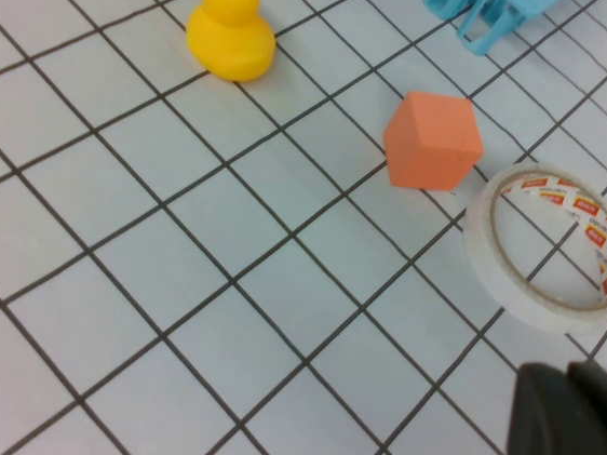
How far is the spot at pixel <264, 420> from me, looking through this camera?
0.270 m
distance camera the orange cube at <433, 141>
0.324 m
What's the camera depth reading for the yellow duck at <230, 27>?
0.334 m
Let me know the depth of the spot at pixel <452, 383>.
0.307 m
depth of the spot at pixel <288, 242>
0.315 m
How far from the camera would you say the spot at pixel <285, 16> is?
0.387 m
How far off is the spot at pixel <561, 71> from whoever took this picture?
0.450 m
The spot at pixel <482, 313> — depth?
0.332 m
